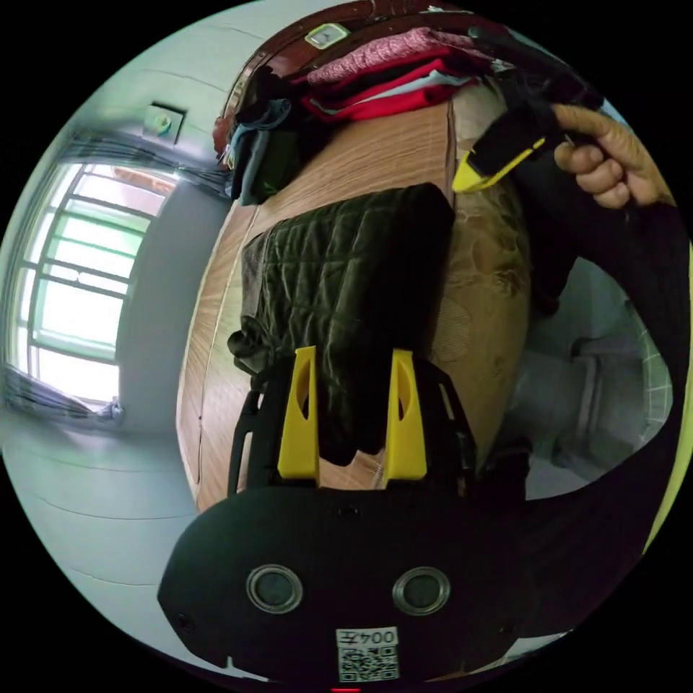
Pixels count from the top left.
what is distance of the surface at (413, 195) to the camera
21.2 cm

What's the depth of the surface at (457, 281) in this frame?
26.9 cm

i need the depth for the surface at (203, 396)
103.6 cm

Find the distance between the surface at (198, 349) and the camera.
127.4 cm

Could you work out the distance between the surface at (198, 349) and the surface at (504, 214)?
173.7 cm

Is the camera more than 14 cm away from the surface at (504, 214)?
yes

dist the surface at (203, 396) to the surface at (482, 239)?
141.6 cm

